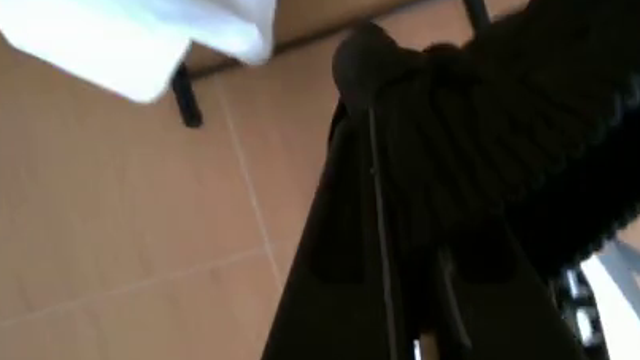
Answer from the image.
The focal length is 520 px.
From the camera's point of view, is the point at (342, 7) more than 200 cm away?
no
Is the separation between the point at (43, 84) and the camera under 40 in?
no
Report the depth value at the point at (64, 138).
The point at (64, 138) appears at a camera distance of 140.6 cm.
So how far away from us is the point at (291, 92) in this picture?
The camera is separated from the point at (291, 92) by 130.1 cm.
